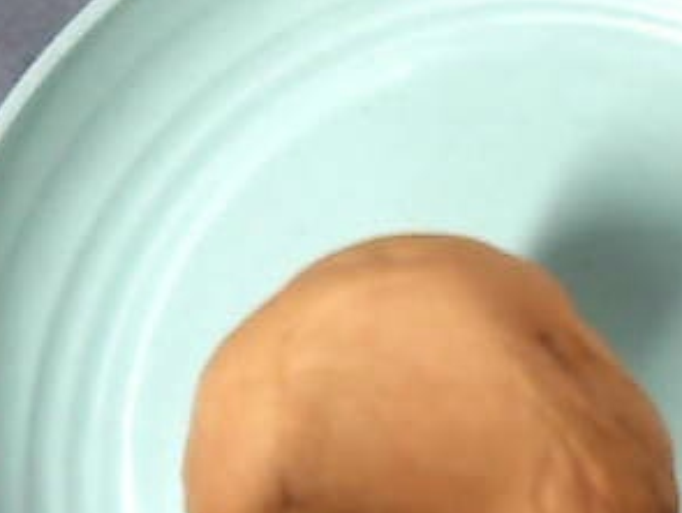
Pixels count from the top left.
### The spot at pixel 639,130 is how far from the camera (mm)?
About 167 millimetres.

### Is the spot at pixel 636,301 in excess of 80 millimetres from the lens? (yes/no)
Yes.

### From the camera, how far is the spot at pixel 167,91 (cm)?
About 18 centimetres.

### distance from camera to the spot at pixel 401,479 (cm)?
About 10 centimetres.

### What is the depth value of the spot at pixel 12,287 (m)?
About 0.18 metres.

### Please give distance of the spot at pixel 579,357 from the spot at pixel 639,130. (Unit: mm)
About 67 millimetres.

